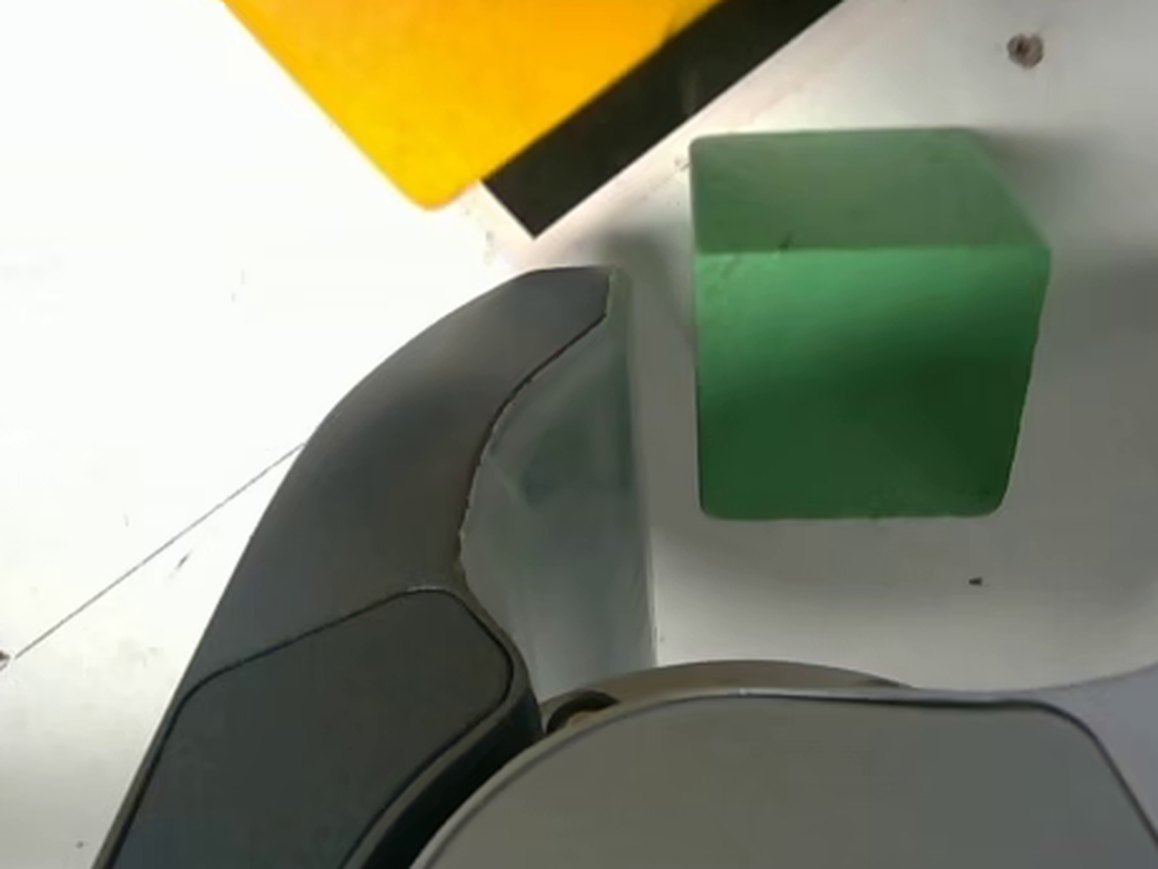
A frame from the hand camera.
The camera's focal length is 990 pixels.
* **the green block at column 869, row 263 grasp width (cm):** 3.8
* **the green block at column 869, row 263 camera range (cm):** 10.6
